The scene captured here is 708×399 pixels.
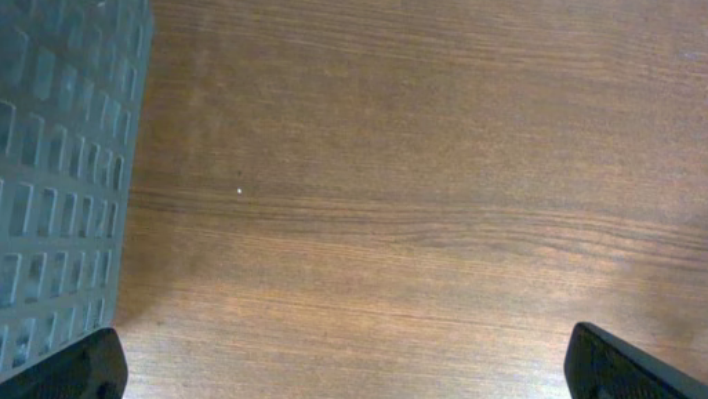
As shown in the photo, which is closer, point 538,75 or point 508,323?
point 508,323

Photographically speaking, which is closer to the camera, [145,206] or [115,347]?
[115,347]

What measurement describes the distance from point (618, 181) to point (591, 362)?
377mm

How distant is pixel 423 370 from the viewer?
385 millimetres

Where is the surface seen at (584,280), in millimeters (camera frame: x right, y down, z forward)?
(203, 72, 396)

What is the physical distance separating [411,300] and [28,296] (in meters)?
0.28

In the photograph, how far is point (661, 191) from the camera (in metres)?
0.41

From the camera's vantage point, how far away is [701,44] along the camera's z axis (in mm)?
424

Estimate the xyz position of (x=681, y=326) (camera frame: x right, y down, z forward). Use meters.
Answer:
(0.287, 0.111, 0.393)

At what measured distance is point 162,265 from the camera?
1.279ft

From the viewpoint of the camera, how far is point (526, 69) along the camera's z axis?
1.369ft

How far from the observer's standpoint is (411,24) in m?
0.42

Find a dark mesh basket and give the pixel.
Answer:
(3,151)

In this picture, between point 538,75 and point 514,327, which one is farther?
point 538,75

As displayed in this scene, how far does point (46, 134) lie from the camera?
9.89 inches

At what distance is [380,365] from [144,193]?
10.08 inches

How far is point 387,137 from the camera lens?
407mm

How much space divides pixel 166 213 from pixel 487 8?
0.35 m
